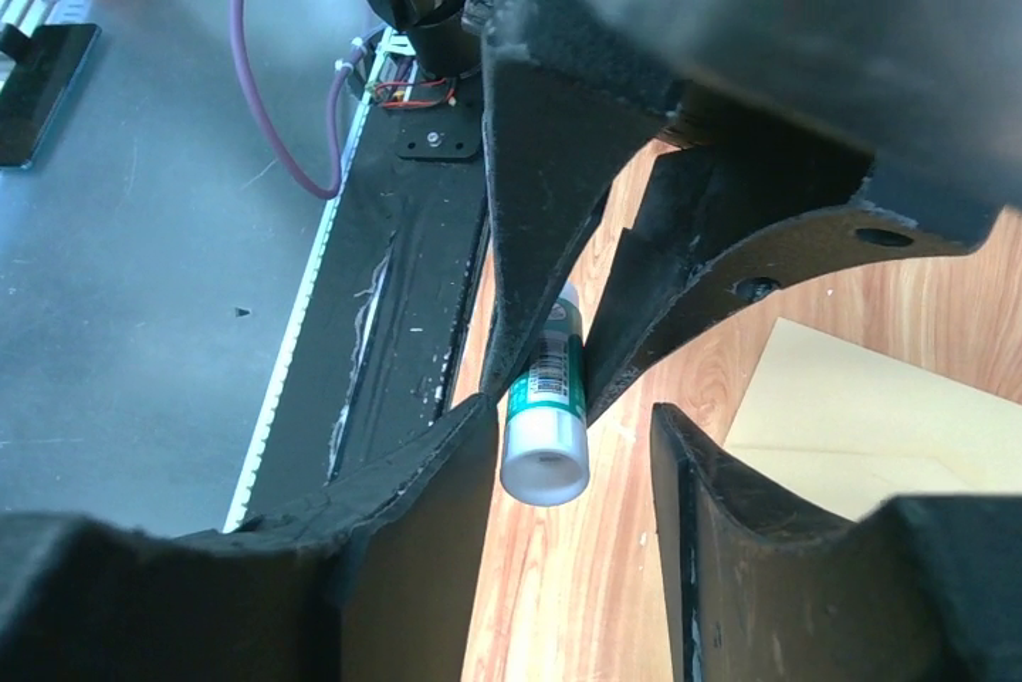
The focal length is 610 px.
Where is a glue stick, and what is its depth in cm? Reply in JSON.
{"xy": [545, 451], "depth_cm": 12.7}
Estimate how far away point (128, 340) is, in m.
0.464
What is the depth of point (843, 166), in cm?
7.8
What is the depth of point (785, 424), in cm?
36.5
